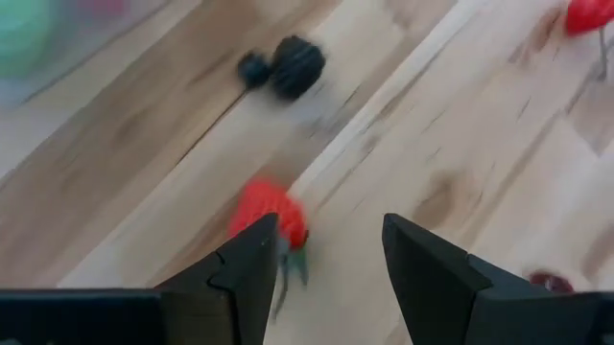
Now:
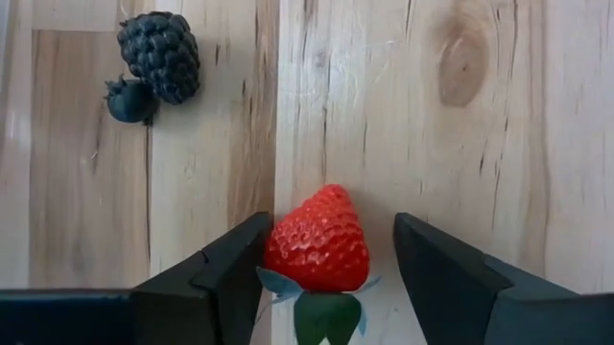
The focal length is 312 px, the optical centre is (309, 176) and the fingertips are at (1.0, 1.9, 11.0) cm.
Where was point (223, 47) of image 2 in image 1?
[325, 87]
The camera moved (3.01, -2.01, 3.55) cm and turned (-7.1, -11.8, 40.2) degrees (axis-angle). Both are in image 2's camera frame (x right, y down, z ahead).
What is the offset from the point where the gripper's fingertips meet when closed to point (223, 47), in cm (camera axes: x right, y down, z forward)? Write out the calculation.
In image 1: (325, 87)
Lens distortion: small
Without the rotation = (325, 87) rotated by (7.1, 11.8, -40.2) degrees = (309, 34)
Parallax in x = 309 - 223 = 86 px
Pixels from centre = 309 - 309 = 0 px
Depth = (focal length × move right - pixels from centre × move ahead) / parallax = (312 × 3.01 - 0 × 3.55) / 86 = (939.12 - 0) / 86 = 939.12 / 86 = 10.9 cm
Right of the camera = (x - centre x) × depth / focal length = (223 - 309) × 10.9 / 312 = -3.0 cm
Down from the camera = (y - centre y) × depth / focal length = (47 - 176) × 10.9 / 312 = -4.5 cm
From the fingertips = (right, down, depth) - fingertips = (-3.0, -4.5, 10.9) - (1.0, 1.9, 11.0) = (-4.0, -6.4, -0.1) cm
Between the fingers? no
